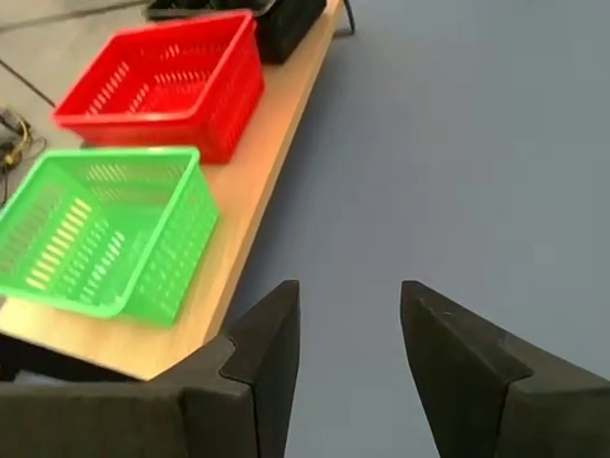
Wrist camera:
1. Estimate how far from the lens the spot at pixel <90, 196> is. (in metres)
0.325 m
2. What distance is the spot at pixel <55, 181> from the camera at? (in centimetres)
30.4 cm
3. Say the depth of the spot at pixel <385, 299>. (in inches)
10.8 in
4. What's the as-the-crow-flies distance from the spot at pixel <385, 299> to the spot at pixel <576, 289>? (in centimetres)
11.3 cm
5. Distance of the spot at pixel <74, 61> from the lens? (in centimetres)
264.7 cm
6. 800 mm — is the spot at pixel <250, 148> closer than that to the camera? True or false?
true
